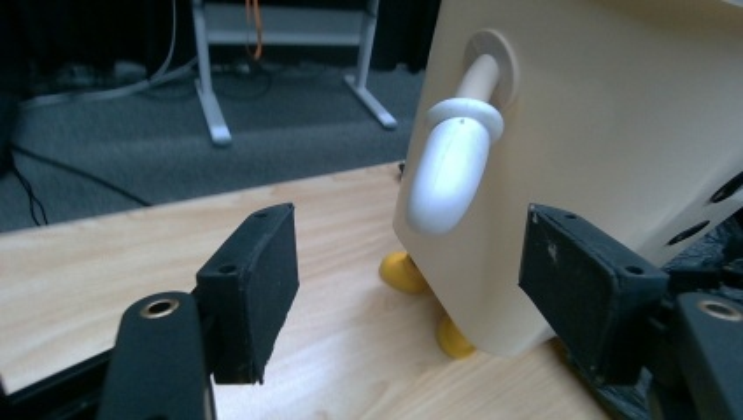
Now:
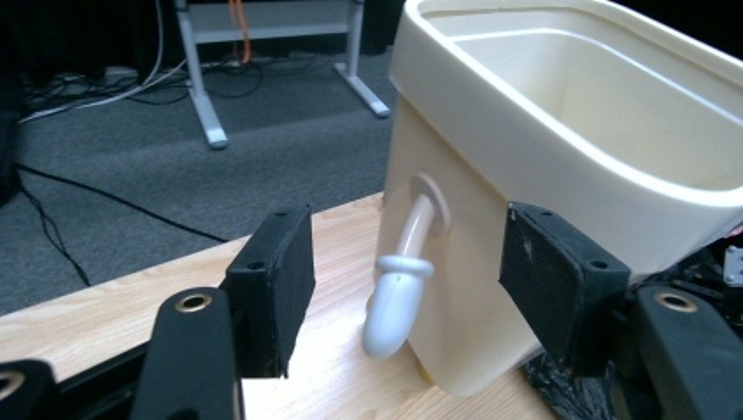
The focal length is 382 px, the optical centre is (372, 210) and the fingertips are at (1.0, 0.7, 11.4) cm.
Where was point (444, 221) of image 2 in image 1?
[513, 84]
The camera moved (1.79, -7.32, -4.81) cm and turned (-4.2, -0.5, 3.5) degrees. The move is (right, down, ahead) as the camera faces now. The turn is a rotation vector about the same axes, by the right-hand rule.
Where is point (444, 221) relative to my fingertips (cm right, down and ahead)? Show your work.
In image 1: (513, 84)
Lens distortion: small
Without the rotation = (513, 84) rotated by (4.2, 0.5, -3.5) degrees = (512, 43)
Parallax in y = 43 − 221 = -178 px
Pixels from centre = 43 − 210 = -167 px
Depth = (focal length × move down − pixels from centre × move ahead) ÷ parallax = (382 × (-7.32) − (-167) × (-4.81)) ÷ (-178) = (-2796.24 − 803.27) ÷ (-178) = -3599.51 ÷ (-178) = 20.2 cm
Right of the camera = (x − centre x) × depth ÷ focal length = (444 − 372) × 20.2 ÷ 382 = 3.8 cm
Down from the camera = (y − centre y) × depth ÷ focal length = (221 − 210) × 20.2 ÷ 382 = 0.6 cm
Offset = (right, down, depth) − fingertips = (3.8, 0.6, 20.2) − (1.0, 0.7, 11.4) = (2.8, -0.1, 8.8) cm
Would closing now pinch that exact spot? no
